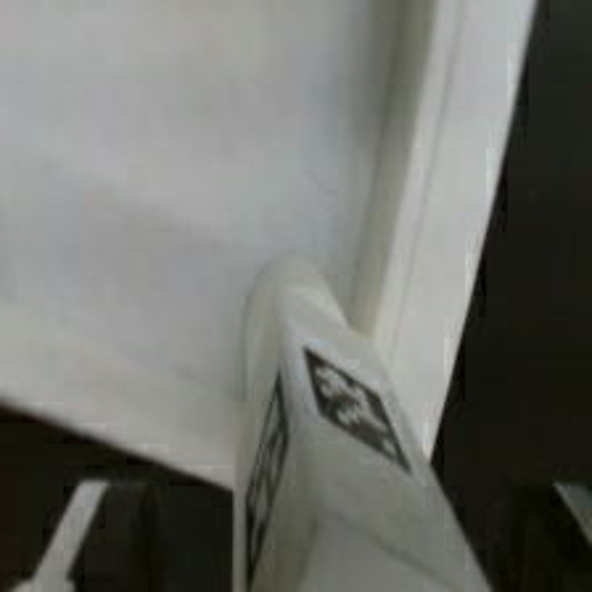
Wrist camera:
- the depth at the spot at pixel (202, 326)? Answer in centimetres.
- Roughly 14.7 centimetres
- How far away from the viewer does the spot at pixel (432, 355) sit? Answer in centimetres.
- Roughly 13.1 centimetres
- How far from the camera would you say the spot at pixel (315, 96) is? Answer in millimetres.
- Roughly 141 millimetres
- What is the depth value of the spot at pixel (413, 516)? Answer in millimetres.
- Roughly 69 millimetres
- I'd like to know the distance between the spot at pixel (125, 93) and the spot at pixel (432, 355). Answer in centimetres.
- Roughly 10.8 centimetres
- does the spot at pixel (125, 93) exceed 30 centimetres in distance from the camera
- No
